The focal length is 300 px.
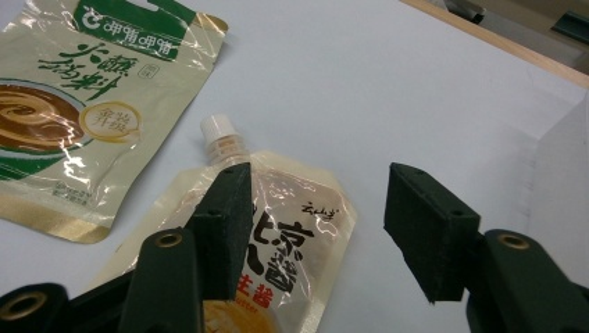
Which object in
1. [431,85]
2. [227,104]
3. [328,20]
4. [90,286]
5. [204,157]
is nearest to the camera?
[90,286]

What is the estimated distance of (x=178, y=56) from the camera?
0.21m

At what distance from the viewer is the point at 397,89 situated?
245 millimetres

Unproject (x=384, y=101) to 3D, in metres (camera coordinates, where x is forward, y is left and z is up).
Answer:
(0.232, -0.069, 0.049)

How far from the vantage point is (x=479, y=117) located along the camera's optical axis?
244 millimetres

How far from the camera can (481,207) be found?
189mm

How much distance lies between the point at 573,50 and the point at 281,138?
2124mm

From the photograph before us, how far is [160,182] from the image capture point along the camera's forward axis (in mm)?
159

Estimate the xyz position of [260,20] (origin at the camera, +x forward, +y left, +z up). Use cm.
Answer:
(26.7, 3.0, 13.0)

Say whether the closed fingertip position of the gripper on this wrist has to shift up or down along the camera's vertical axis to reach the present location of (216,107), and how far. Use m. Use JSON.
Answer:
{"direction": "up", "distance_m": 0.045}

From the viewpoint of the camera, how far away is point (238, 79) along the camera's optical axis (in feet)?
0.71

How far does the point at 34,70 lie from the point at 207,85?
0.10 meters

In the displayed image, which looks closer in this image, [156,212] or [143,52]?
[156,212]

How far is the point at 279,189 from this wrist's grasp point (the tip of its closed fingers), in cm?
6.0

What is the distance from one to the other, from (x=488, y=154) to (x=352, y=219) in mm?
128

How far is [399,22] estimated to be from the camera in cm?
31.2

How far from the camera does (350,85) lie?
0.24 metres

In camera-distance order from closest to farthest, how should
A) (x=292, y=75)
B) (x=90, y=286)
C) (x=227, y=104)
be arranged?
(x=90, y=286), (x=227, y=104), (x=292, y=75)

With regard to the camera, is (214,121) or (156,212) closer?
(156,212)

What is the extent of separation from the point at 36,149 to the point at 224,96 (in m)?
0.10

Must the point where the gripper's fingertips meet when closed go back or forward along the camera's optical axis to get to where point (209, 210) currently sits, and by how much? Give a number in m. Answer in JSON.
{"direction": "back", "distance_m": 0.041}

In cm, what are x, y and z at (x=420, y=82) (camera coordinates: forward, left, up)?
(25.6, -10.8, 7.1)

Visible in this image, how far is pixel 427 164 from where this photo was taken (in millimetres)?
202

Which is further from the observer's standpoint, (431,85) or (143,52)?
(431,85)

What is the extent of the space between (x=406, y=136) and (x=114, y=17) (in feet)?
0.73

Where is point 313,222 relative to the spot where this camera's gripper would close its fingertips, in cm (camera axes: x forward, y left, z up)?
(4.8, -0.1, -2.3)

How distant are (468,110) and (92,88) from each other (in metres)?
0.27
